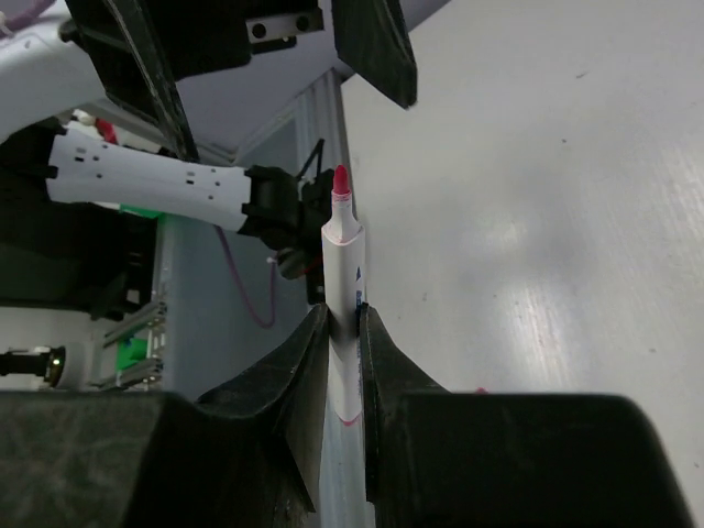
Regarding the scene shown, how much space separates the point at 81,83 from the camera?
0.979 feet

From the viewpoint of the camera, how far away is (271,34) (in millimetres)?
190

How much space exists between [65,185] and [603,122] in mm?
527

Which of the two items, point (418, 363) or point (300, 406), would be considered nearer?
point (300, 406)

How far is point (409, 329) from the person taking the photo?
1.645ft

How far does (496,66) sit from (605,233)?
248 mm

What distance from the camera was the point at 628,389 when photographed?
34.6cm

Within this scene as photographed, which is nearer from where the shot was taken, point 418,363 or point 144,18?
point 144,18

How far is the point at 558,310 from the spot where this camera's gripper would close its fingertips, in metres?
0.313

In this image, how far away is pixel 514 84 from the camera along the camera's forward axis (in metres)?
0.489

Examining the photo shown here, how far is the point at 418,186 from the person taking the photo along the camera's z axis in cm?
54.5

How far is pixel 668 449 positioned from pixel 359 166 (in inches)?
18.77

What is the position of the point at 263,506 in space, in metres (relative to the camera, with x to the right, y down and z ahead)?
(-0.015, 0.037, 0.065)

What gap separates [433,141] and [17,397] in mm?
551

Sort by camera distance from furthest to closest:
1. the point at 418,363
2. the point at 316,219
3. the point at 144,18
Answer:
the point at 316,219 → the point at 418,363 → the point at 144,18

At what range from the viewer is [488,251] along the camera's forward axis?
45.9cm

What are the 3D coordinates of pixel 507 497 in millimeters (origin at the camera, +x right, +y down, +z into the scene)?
(10, 16, 30)

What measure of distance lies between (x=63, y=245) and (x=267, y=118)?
3.526ft

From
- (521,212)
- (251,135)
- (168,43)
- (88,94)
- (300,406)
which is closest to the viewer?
(300,406)

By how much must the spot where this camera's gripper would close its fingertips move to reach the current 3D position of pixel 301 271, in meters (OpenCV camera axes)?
(-0.078, -0.005, 0.467)

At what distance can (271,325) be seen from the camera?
670 millimetres

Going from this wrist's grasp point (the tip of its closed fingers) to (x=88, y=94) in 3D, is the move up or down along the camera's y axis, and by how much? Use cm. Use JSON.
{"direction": "up", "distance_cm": 13.9}

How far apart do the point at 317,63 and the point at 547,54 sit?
1.248 feet

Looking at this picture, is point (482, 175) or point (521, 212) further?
point (482, 175)

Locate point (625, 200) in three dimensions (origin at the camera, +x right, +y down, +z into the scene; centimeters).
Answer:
(23.7, -5.4, 38.3)

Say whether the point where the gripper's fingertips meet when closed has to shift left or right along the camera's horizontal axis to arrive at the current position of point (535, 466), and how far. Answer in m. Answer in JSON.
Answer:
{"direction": "right", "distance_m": 0.018}

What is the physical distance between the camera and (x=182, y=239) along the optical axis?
0.950m
